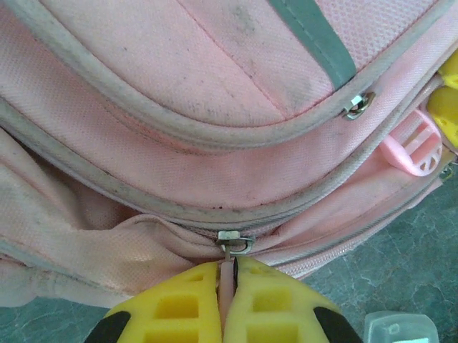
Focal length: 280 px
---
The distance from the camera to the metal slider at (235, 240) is 105 millimeters.
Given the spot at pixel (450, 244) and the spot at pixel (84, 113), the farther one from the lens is the spot at pixel (450, 244).
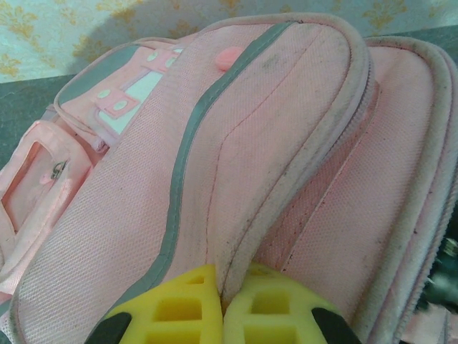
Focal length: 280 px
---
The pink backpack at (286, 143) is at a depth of 87 millimeters.
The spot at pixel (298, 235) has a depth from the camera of 88 millimeters.
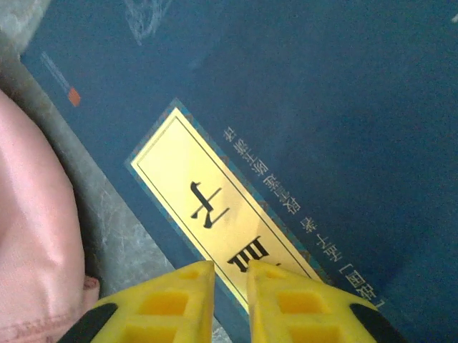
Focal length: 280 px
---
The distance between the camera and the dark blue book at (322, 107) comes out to 85 millimeters.
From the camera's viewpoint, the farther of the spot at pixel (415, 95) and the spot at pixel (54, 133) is the spot at pixel (54, 133).
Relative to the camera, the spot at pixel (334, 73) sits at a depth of 83 millimeters.
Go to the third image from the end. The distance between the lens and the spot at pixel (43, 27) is 62 millimeters.
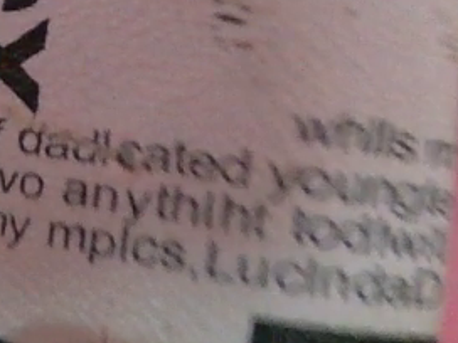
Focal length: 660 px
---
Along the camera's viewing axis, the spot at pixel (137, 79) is 62 millimeters out.
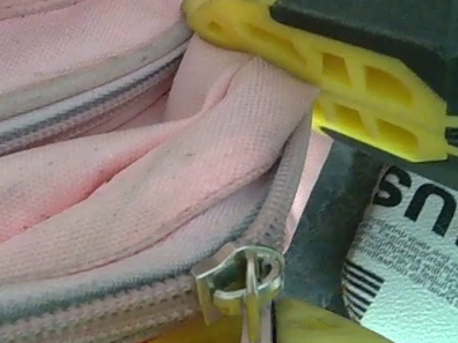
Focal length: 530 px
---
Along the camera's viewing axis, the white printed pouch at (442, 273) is 166 millimeters out.
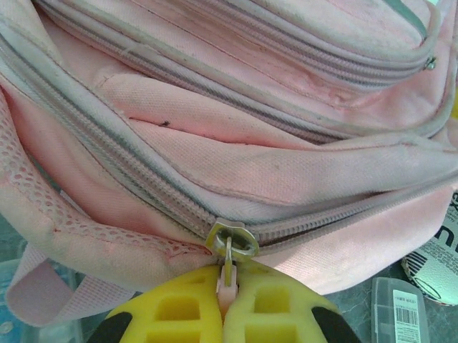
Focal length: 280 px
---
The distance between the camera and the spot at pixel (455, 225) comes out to 242 millimeters.
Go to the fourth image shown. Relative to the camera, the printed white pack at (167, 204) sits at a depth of 61 millimeters.
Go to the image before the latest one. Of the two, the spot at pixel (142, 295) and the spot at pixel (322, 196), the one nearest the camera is the spot at pixel (142, 295).
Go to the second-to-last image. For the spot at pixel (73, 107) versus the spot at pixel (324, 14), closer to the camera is the spot at pixel (324, 14).
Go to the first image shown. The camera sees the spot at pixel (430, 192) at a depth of 189 millimeters.
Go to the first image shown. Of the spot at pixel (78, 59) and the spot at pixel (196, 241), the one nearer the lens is the spot at pixel (78, 59).
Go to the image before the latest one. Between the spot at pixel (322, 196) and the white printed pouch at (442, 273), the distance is 52 millimeters.
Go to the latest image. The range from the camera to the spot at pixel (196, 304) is 68 millimeters.
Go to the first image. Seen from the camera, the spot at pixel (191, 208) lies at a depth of 95 millimeters.
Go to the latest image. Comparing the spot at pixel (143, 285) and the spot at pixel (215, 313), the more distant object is the spot at pixel (143, 285).
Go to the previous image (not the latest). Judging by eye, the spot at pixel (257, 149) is 93 millimeters from the camera.
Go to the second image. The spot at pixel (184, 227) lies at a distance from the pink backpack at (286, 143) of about 55 millimeters.
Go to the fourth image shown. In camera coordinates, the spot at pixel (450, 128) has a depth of 65 millimeters.
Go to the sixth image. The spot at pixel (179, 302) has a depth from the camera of 71 millimeters.
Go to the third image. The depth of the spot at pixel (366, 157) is 81 millimeters.
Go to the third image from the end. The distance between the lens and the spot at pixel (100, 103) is 62 millimeters.
